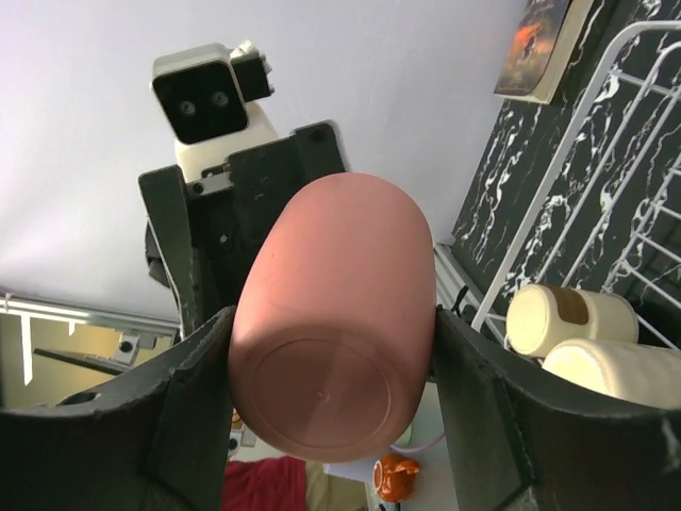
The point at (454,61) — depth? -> Roughly 27.3in.
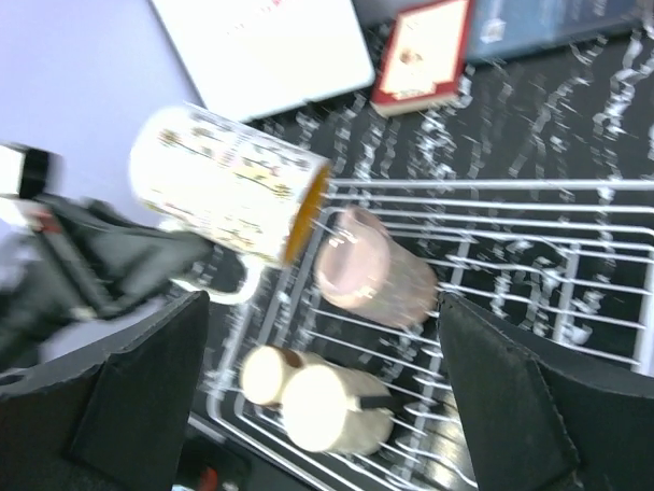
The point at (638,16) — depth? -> Roughly 18.5in.
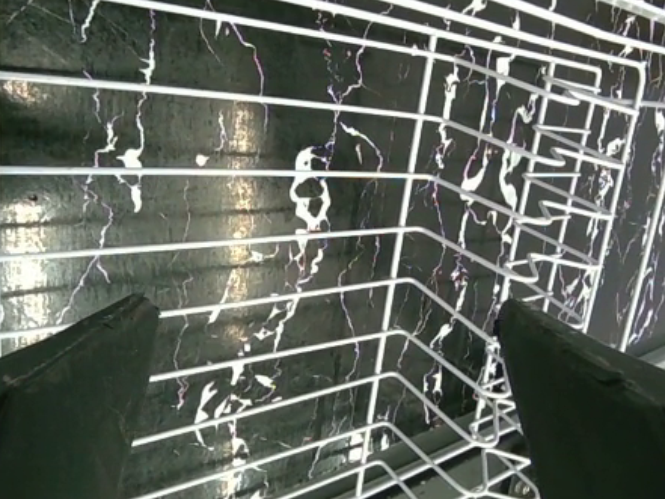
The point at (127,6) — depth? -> Roughly 8.7in.
